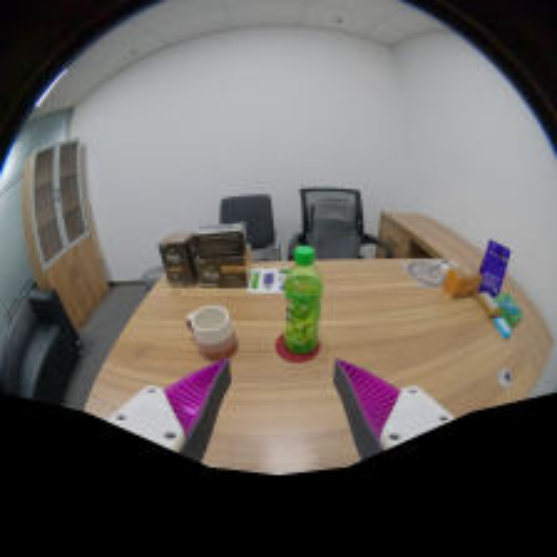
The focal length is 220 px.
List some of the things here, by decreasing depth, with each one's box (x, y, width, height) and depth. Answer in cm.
1. black office chair: [219, 194, 62, 67], 146.6 cm
2. black office chair: [288, 189, 105, 72], 124.4 cm
3. wooden cabinet: [375, 214, 63, 45], 110.8 cm
4. dark brown box: [194, 244, 57, 44], 58.2 cm
5. dark brown box: [159, 231, 37, 55], 55.8 cm
6. dark brown box: [194, 221, 52, 38], 54.0 cm
7. white mug: [186, 306, 53, 55], 43.0 cm
8. red round coaster: [276, 333, 45, 30], 41.2 cm
9. green plastic bottle: [283, 246, 40, 107], 33.0 cm

